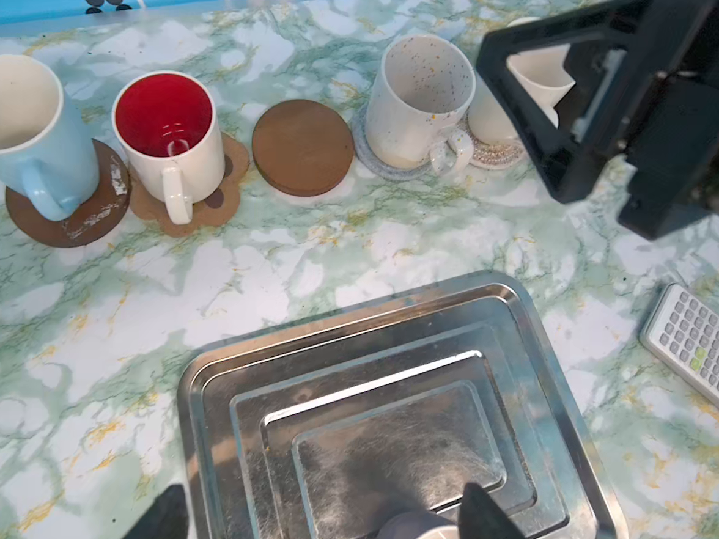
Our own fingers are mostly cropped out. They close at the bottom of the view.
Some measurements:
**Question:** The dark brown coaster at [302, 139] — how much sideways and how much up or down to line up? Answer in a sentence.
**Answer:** The offset is 1.4cm left and 0.8cm up.

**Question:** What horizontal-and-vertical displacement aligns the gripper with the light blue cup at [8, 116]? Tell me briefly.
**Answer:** Just 25.9cm left and 4.3cm up.

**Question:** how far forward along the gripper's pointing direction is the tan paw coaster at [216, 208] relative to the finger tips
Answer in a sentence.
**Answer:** The tan paw coaster at [216, 208] is 33.9cm ahead.

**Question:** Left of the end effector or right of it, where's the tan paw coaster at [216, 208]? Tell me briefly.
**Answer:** The tan paw coaster at [216, 208]? left.

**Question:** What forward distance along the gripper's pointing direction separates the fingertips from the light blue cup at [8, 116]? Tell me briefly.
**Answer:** Looks like 30.2cm.

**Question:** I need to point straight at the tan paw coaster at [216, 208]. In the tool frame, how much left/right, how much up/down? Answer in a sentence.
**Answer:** You'd move 10.0cm left and 4.5cm down.

